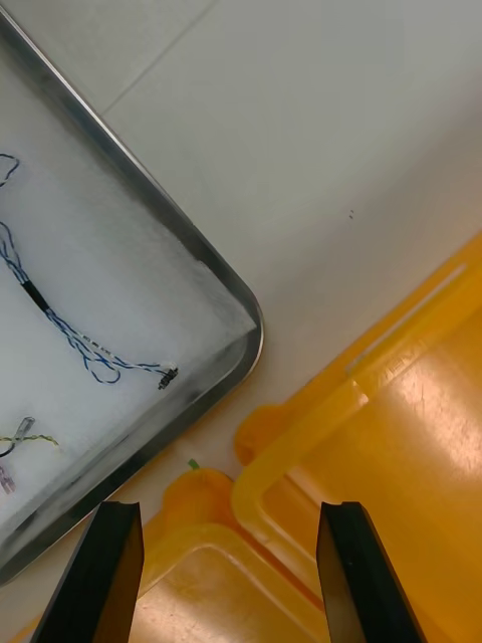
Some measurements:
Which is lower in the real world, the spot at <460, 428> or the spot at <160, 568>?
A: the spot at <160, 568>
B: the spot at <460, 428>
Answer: B
